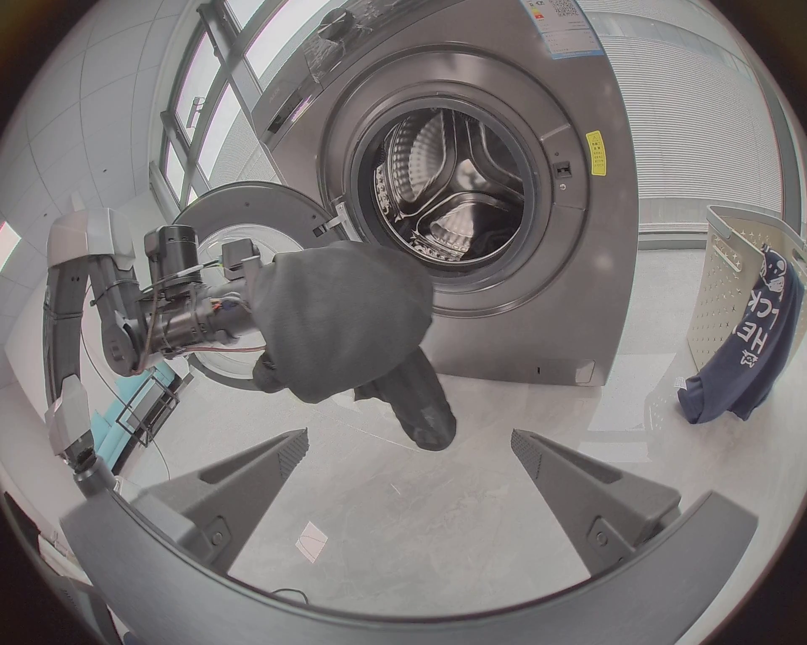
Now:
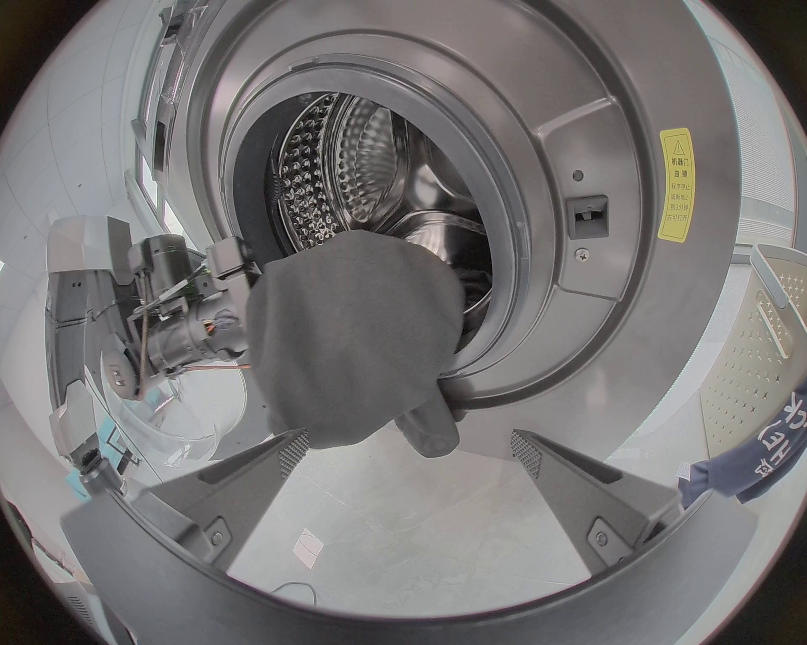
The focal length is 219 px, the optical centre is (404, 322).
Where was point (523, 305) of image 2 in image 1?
[539, 214]
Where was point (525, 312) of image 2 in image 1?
[540, 219]
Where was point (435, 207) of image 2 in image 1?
[472, 189]
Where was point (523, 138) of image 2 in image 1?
[535, 141]
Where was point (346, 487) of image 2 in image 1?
[386, 426]
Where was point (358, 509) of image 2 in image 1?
[400, 442]
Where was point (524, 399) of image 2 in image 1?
[545, 289]
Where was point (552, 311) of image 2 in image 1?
[553, 218]
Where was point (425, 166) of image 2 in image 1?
[467, 161]
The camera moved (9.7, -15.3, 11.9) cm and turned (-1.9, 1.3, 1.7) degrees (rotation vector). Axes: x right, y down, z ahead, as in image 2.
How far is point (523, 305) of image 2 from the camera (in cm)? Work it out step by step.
In image 1: (539, 214)
Lens distortion: too large to triangulate
Depth by eye: about 13.7 cm
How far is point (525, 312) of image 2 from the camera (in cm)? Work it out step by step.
In image 1: (540, 219)
Lens distortion: too large to triangulate
Depth by eye: about 14.1 cm
